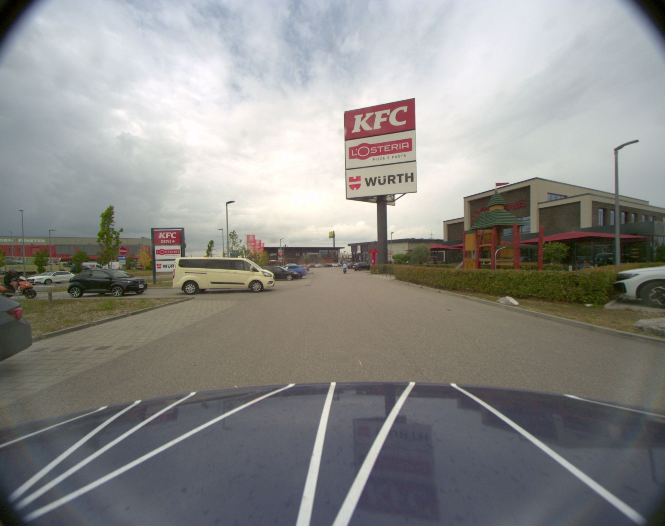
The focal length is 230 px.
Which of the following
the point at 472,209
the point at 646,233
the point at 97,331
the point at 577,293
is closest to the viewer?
the point at 97,331

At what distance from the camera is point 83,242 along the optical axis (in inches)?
3101

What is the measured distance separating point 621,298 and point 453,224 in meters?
27.7

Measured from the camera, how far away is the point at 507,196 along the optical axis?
86.2 ft

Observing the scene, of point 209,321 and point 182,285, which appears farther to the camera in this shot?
point 182,285

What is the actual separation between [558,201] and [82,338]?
1291 inches

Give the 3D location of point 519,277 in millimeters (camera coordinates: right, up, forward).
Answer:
(6725, -425, 8470)

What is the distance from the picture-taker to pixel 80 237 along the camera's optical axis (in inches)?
3092

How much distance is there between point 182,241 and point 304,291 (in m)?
11.0

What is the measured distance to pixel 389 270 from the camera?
85.8 feet

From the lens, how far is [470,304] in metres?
8.53

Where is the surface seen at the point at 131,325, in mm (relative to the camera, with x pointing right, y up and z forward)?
(-5941, -1742, 6860)

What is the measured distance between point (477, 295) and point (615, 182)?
7.13 metres

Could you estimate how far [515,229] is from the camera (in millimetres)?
10814

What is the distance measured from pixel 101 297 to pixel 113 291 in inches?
63.0

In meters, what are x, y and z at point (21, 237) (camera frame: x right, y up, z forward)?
(-97.68, 8.73, 72.96)

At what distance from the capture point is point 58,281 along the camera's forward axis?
25.6 metres

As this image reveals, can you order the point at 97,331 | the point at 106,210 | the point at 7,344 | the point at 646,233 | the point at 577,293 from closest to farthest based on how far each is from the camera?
1. the point at 7,344
2. the point at 97,331
3. the point at 577,293
4. the point at 646,233
5. the point at 106,210

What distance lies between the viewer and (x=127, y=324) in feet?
22.9

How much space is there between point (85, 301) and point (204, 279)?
216 inches

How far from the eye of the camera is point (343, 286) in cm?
1589

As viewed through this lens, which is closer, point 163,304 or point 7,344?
point 7,344

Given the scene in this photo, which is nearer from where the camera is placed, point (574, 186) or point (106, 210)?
point (106, 210)
